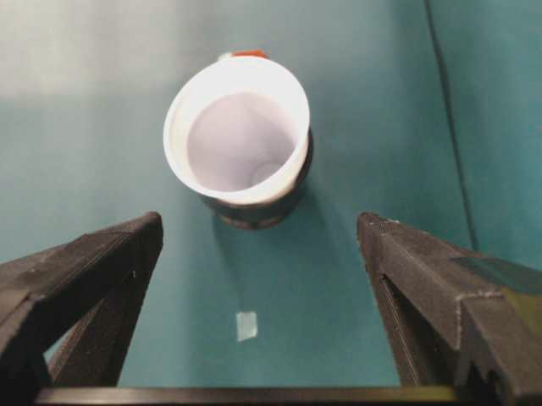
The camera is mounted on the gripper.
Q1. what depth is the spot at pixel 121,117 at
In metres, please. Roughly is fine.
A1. Approx. 0.36 metres

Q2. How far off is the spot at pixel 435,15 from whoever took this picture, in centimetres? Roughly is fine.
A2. Approx. 39 centimetres

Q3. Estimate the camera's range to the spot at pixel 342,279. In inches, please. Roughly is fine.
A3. Approx. 13 inches

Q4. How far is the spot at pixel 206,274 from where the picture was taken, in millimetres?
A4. Approx. 337 millimetres

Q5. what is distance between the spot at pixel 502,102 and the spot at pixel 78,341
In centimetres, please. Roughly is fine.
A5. Approx. 36 centimetres

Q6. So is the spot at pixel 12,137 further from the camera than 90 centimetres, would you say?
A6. No

